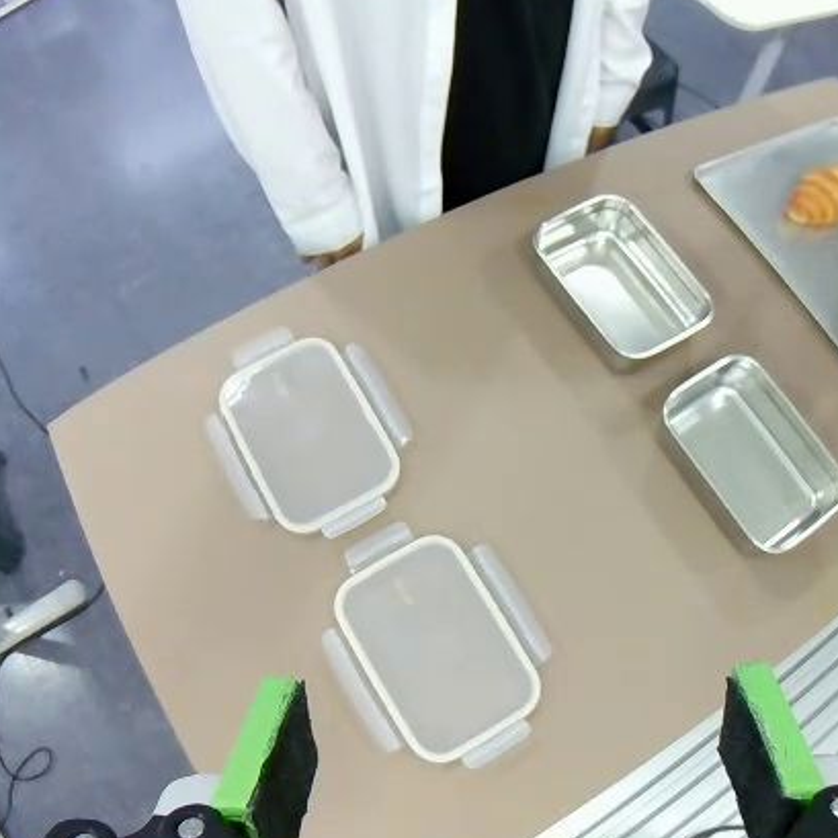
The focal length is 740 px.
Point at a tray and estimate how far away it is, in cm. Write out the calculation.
Location: (748, 451)
Edges: (691, 377), (808, 533)
Apparent size = sqrt((808 - 691)^2 + (533 - 377)^2) = 195 px
Physical size ≈ 19.0 cm
Distance from the camera = focal length * physical size / apparent size = 740 * 19.0 / 195 = 72.1 cm
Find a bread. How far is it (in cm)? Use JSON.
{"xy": [826, 195], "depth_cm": 82.4}
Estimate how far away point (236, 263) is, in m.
1.730
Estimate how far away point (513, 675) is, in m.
0.651
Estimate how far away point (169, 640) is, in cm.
62.9
